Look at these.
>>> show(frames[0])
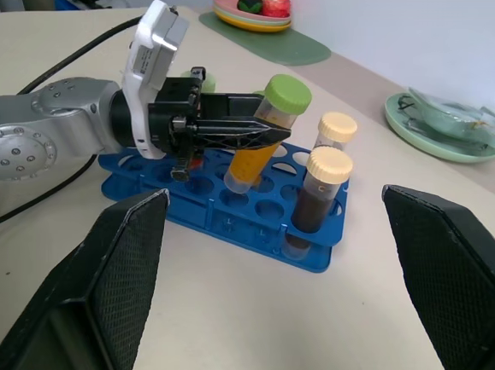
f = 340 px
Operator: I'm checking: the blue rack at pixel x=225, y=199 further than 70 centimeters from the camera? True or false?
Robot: false
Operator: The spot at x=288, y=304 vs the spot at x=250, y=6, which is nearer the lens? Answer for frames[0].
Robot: The spot at x=288, y=304 is closest.
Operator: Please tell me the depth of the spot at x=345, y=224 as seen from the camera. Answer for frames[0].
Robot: I'd say 37.3 centimeters.
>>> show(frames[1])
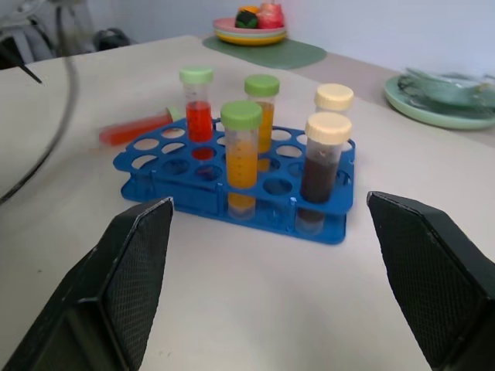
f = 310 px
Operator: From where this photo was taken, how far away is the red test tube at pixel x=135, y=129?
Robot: The red test tube at pixel x=135, y=129 sits about 41.0 centimeters away.
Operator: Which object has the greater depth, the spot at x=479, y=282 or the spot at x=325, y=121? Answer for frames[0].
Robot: My answer is the spot at x=325, y=121.
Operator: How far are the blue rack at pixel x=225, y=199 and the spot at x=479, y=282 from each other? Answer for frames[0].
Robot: About 25.9 centimeters, straight-line.
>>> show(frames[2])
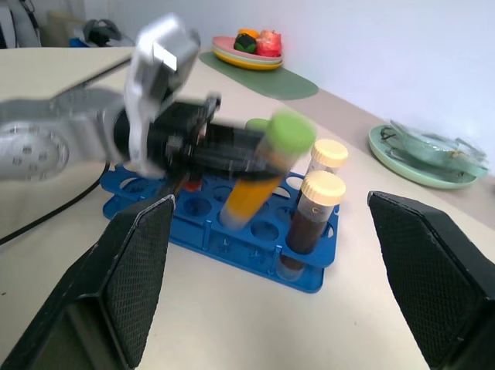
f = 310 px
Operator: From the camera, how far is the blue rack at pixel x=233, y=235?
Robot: The camera is 27.9 centimeters from the blue rack at pixel x=233, y=235.
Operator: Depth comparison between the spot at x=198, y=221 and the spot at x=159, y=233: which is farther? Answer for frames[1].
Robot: Probably the spot at x=198, y=221.
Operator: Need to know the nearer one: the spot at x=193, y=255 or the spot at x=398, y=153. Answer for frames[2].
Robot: The nearer one is the spot at x=193, y=255.
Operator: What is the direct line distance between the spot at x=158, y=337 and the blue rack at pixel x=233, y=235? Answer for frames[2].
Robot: I'd say 10.3 centimeters.
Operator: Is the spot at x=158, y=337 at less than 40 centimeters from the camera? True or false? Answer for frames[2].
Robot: true
